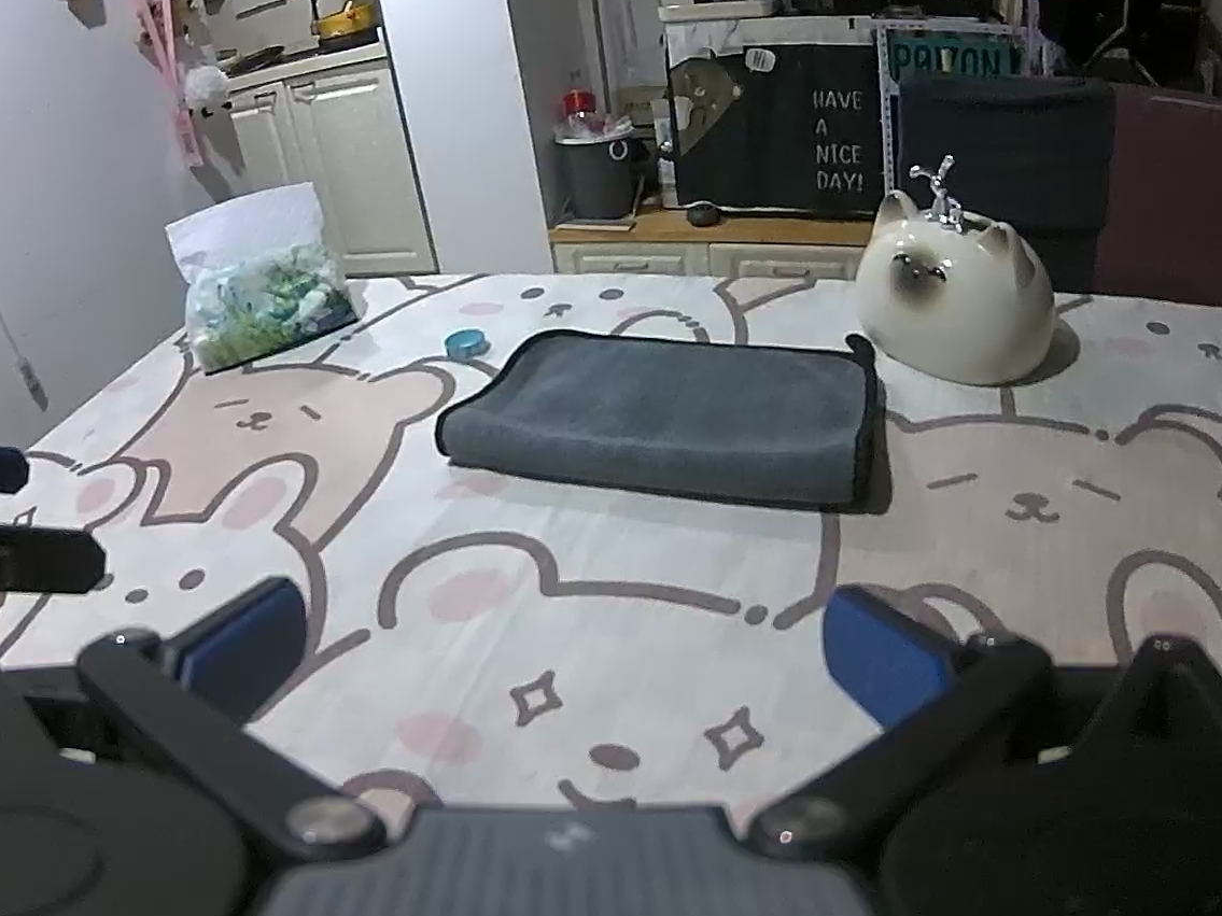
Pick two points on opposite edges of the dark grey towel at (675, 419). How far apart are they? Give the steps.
Physical size ≈ 30.5 cm
Endpoints: (442, 415), (876, 423)
Size in pixels = √((876 − 442)² + (423 − 415)²) = 434 px
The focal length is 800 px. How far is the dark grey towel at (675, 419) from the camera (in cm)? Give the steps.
Distance = focal length × physical size / size in pixels = 800 × 30.5 / 434 = 56.2 cm
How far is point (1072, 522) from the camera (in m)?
0.42
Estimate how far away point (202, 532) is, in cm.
55.6
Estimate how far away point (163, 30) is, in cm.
111.1
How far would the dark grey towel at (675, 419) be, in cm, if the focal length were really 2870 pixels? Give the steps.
Distance = focal length × physical size / size in pixels = 2870 × 30.5 / 434 = 201.7 cm
